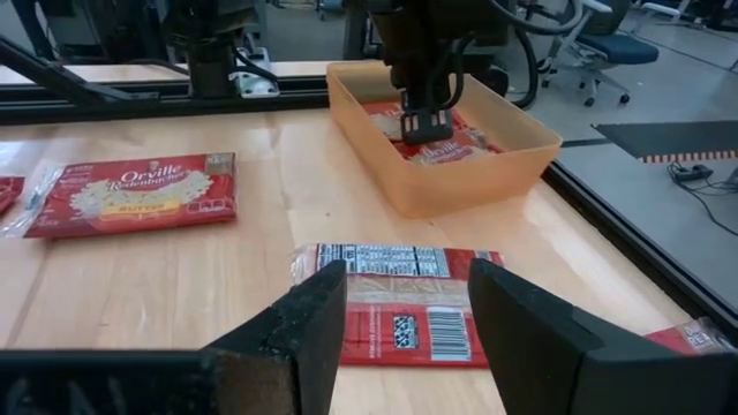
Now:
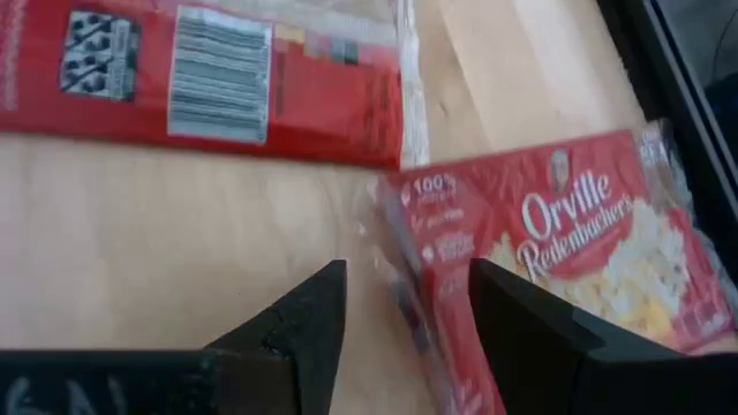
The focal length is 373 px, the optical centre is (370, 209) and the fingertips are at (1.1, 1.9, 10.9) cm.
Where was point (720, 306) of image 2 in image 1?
out of view
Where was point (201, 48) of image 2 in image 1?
[438, 322]
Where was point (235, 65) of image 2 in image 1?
[452, 327]
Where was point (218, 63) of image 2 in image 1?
[445, 327]
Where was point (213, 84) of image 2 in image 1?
[445, 337]
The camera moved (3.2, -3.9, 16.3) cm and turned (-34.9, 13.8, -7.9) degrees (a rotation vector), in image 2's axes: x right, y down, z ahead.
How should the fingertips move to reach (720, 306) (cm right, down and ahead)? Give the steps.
In image 1: out of view, so can't triangulate
Estimated depth ~ 17.4 cm
Right of the camera ~ 16.5 cm
Down from the camera ~ 4.6 cm
Offset = (right, down, depth) - fingertips = (16.5, 4.6, 17.4) - (1.1, 1.9, 10.9) = (15.4, 2.7, 6.5) cm
Would closing now pinch that exact spot? no
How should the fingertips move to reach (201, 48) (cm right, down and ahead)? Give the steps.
In image 1: (438, 322)
Lens distortion: small
Corrected for the turn = (438, 322) rotated by (34.9, -13.8, 7.9) degrees = (345, 89)
Shift in x = 345 - 201 = 144 px
Pixels from centre = 345 - 370 = -25 px
Depth = (focal length * move right - pixels from centre * move ahead) / shift = (373 * 3.2 - (-25) * 16.3) / 144 = (1193.6 - (-407.5)) / 144 = 1601.1 / 144 = 11.1 cm
Right of the camera = (x - centre x) * depth / focal length = (201 - 370) * 11.1 / 373 = -5.0 cm
Down from the camera = (y - centre y) * depth / focal length = (48 - 209) * 11.1 / 373 = -4.8 cm
Offset = (right, down, depth) - fingertips = (-5.0, -4.8, 11.1) - (1.1, 1.9, 10.9) = (-6.1, -6.7, 0.2) cm
Would closing now pinch that exact spot? no
